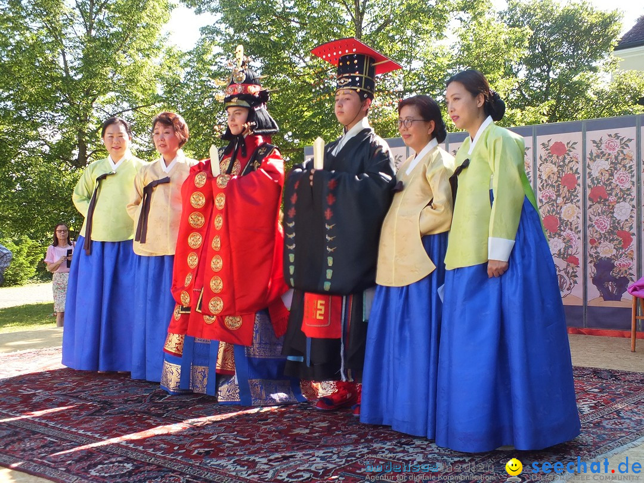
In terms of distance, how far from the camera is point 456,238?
3.07 m

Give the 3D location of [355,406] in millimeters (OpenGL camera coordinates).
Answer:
(195, -956, -3688)

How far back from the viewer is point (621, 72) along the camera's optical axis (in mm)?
20969

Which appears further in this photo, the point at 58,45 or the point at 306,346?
the point at 58,45

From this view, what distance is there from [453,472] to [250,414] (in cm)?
144

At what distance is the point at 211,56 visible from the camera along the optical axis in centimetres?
1313

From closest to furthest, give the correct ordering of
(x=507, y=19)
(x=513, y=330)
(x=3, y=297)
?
(x=513, y=330) < (x=3, y=297) < (x=507, y=19)

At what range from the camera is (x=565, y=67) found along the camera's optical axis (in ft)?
71.6

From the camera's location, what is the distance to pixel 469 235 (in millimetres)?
3010

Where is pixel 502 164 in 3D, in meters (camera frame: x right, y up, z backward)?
(0.83, 0.35, -2.94)

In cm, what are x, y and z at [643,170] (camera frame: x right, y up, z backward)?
(336, 74, -667)

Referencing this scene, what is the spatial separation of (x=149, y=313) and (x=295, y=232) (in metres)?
1.59

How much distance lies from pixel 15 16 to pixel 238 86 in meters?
9.96

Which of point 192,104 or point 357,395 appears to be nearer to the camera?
point 357,395

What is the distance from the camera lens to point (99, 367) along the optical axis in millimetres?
4906

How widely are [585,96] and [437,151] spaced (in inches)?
765

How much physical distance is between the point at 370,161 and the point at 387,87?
31.1 ft

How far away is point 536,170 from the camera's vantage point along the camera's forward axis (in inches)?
285

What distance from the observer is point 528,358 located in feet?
9.31

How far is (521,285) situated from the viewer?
2.86 meters

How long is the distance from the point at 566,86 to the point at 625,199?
51.3 feet

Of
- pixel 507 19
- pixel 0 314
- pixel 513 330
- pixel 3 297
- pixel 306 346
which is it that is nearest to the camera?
pixel 513 330

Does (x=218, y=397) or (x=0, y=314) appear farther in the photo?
(x=0, y=314)
